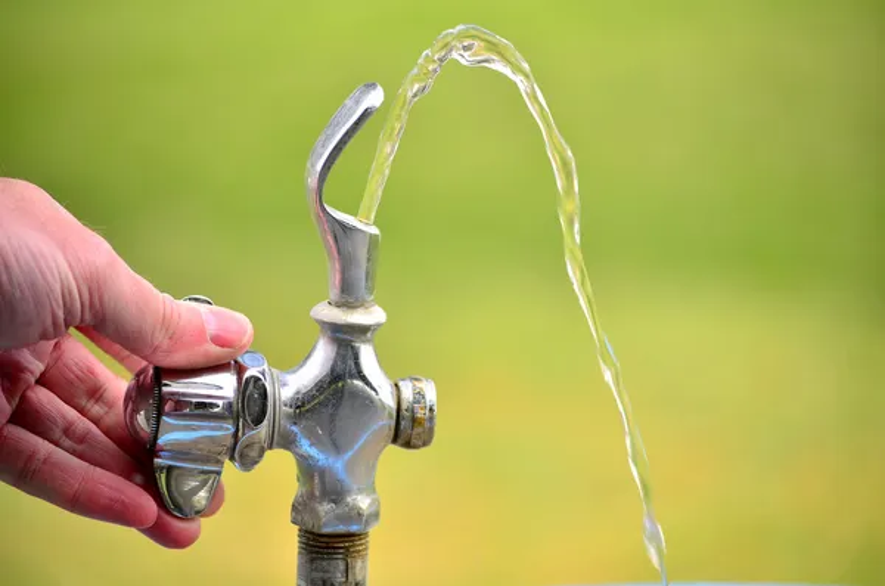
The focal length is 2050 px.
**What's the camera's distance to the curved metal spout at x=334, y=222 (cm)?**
approximately 62.3 centimeters

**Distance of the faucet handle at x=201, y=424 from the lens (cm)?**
approximately 62.0 centimeters

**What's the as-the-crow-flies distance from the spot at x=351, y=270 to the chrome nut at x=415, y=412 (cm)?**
approximately 5.0 centimeters

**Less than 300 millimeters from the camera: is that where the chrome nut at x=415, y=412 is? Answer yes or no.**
no

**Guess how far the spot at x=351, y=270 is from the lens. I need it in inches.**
approximately 24.9 inches

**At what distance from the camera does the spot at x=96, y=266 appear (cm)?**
approximately 63.7 centimeters

